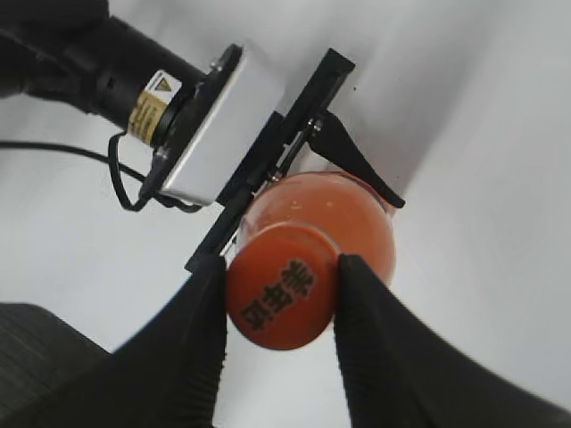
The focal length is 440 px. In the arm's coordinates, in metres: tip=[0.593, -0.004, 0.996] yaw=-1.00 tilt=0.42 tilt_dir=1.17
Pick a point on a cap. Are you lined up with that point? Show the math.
Cap: pixel (281, 297)
Going straight down, the gripper lands at: (283, 291)
Error right in the picture ≈ 0.002 m
Error up in the picture ≈ 0.001 m
Picture right, in the arm's axes = (cos(yaw), sin(yaw)) = (cos(-1.00), sin(-1.00)) = (0.540, -0.841)
Picture up, in the arm's axes = (-sin(yaw), cos(yaw)) = (0.841, 0.540)
Move = error right × picture right + error up × picture up = 0.002 × (0.540, -0.841) + 0.001 × (0.841, 0.540) = (0.002, -0.001) m
Goal = tip + move = (0.593, -0.004) + (0.002, -0.001) = (0.595, -0.005) m
Distance to move = √(0.002² + (-0.001)²) = 0.002 m
Lined up (within 0.02 m)? 0.002 < 0.02, so yes
